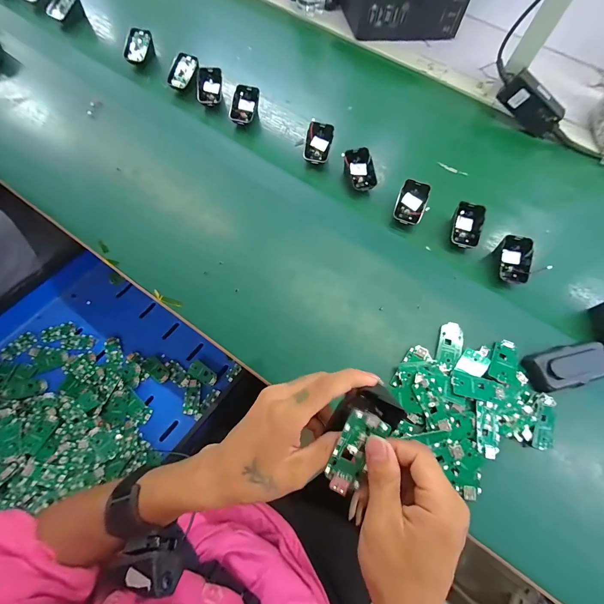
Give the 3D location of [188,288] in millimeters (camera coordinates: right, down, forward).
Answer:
(-165, -20, 450)

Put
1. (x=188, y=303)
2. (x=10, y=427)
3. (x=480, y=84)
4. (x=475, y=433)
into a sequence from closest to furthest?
1. (x=475, y=433)
2. (x=188, y=303)
3. (x=10, y=427)
4. (x=480, y=84)

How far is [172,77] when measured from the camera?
0.588 meters

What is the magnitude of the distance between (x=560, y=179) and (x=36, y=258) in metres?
1.058

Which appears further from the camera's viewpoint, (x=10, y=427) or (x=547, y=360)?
(x=10, y=427)

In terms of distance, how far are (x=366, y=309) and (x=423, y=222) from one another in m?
0.194

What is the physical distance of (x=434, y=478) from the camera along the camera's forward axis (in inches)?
8.21

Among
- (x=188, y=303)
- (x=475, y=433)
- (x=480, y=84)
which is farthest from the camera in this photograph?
(x=480, y=84)

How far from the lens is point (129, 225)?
48.0cm

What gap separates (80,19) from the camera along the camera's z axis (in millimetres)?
684

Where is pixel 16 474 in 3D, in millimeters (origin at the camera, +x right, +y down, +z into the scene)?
(-475, 287, 514)

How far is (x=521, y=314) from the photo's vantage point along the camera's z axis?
1.498 ft

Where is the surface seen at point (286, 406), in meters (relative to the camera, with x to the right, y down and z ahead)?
(-0.011, 0.077, 0.228)

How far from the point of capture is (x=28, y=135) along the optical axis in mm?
564

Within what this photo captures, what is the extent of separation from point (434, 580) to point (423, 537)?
0.90 inches

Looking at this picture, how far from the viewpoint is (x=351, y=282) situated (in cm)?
45.9

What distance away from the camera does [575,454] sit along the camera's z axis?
15.89 inches

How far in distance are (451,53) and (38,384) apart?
1130 mm

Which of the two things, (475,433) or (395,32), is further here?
(395,32)

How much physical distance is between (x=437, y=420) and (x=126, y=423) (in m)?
0.543

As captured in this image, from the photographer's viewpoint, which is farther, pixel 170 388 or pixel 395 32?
pixel 395 32

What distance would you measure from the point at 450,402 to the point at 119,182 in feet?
1.953

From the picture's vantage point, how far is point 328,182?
1.757ft
